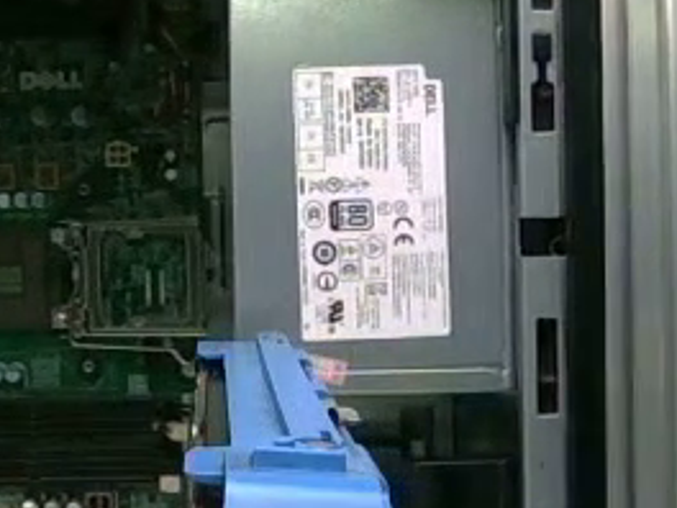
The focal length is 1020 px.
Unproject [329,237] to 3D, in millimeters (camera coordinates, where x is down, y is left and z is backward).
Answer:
(-5, 3, -291)

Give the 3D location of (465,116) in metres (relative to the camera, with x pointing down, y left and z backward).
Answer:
(-0.039, -0.035, -0.294)

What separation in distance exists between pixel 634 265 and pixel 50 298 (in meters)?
0.257

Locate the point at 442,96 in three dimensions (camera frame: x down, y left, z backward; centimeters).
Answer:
(-4.5, -2.9, -29.3)

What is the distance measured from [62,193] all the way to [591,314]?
229 mm

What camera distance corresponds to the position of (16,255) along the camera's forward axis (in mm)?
416

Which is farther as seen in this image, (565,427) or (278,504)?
(565,427)

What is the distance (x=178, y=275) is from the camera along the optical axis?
423mm

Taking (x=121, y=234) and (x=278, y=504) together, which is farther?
(x=121, y=234)

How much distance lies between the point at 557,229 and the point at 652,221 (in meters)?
0.192

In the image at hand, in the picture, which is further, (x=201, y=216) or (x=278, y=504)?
(x=201, y=216)

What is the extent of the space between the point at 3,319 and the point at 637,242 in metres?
0.279

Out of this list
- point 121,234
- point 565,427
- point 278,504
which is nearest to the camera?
point 278,504

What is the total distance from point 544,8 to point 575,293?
7.9cm

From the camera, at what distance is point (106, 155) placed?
0.409 metres

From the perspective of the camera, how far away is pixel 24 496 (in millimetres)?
420

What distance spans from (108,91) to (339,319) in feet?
0.593

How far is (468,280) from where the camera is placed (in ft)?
0.972

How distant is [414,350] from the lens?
296mm

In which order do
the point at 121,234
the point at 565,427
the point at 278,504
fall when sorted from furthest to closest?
1. the point at 121,234
2. the point at 565,427
3. the point at 278,504

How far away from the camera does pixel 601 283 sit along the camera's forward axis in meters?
0.289

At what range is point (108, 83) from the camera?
418 mm

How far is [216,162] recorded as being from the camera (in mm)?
428
